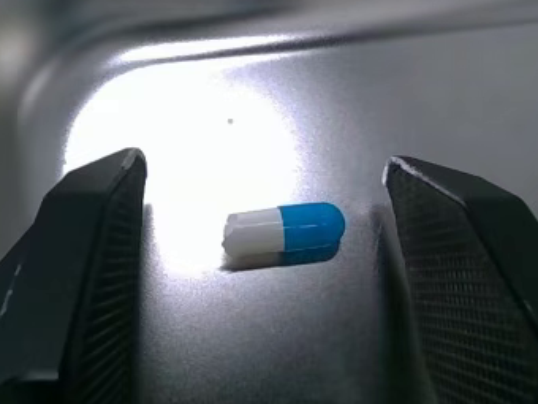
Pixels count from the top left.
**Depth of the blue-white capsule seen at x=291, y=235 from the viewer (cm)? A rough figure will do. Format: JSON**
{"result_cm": 10}

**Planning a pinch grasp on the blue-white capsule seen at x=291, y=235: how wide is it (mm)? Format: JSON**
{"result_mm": 10}

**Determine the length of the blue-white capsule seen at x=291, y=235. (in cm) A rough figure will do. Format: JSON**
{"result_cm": 2}

